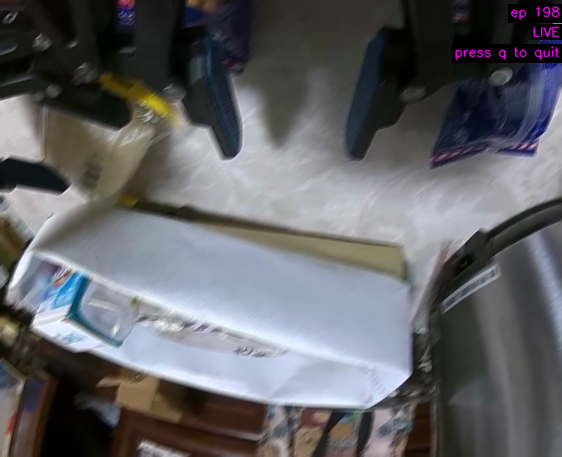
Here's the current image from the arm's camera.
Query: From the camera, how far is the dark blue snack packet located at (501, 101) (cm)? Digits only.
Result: 9.4
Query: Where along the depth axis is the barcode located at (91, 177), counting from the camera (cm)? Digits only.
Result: 15.2
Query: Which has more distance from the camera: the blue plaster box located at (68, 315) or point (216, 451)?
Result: point (216, 451)
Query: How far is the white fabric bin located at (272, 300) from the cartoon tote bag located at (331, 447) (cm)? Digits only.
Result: 38.7
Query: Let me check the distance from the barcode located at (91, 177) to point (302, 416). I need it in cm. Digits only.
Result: 43.9
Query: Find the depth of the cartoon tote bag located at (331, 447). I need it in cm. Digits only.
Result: 38.0
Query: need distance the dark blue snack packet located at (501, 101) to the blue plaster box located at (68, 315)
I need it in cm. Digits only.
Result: 29.8
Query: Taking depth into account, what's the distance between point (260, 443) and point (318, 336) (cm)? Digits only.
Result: 40.9
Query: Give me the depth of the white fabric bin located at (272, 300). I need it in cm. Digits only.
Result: 16.0
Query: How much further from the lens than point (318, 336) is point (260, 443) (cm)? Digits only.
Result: 26.4
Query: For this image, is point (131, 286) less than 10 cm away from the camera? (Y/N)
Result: N
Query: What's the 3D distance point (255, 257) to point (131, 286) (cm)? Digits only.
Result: 7.6
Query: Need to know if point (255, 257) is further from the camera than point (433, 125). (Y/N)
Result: Y
